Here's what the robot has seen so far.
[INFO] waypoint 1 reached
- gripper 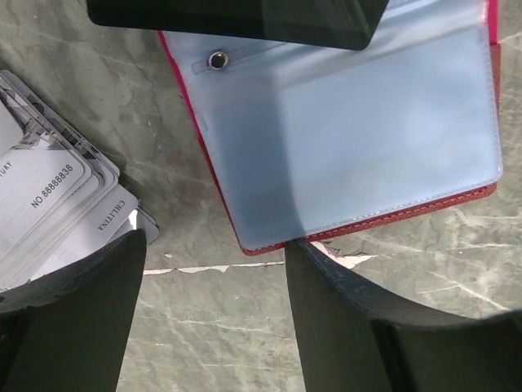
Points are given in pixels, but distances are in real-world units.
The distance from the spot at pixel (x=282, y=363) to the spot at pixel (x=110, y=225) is 11.9 centimetres.
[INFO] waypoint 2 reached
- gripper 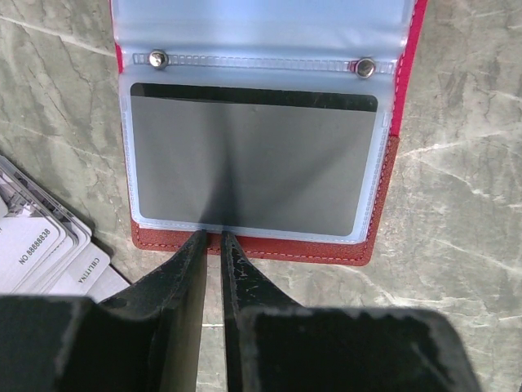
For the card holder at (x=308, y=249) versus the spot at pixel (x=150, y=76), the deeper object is the card holder at (x=308, y=249).
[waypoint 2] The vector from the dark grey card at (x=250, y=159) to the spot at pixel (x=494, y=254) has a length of 11.2 centimetres.
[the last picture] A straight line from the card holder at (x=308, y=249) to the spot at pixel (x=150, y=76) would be 9.2 centimetres long.
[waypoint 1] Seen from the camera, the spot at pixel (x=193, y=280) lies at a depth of 16.3 centimetres.
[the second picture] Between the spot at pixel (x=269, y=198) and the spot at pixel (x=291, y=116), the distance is 3.2 centimetres.
